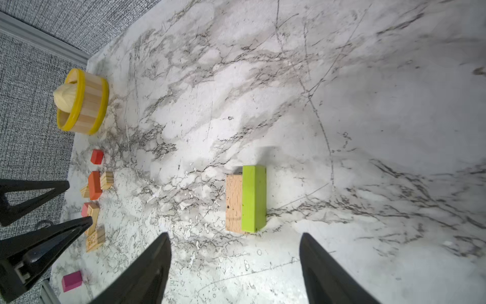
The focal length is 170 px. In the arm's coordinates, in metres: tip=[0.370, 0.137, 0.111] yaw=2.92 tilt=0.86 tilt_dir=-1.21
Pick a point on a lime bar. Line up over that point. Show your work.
Lime bar: pixel (254, 197)
Going straight down, the gripper lands at: (285, 216)
Gap right in the picture: about -0.020 m
Gap up in the picture: about 0.019 m
Picture right, in the arm's axes = (cos(yaw), sin(yaw)) = (cos(2.92), sin(2.92)) = (-0.976, 0.220)
Picture up, in the arm's axes = (-sin(yaw), cos(yaw)) = (-0.220, -0.976)
Move = gap right * picture right + gap up * picture up = -0.020 * (-0.976, 0.220) + 0.019 * (-0.220, -0.976) = (0.015, -0.023) m
Target = tip + move = (0.370, 0.137) + (0.015, -0.023) = (0.385, 0.114) m
Distance to move = sqrt(0.015^2 + (-0.023)^2) = 0.027 m
Lined up already (within 0.02 m)? 0.027 >= 0.02, so no
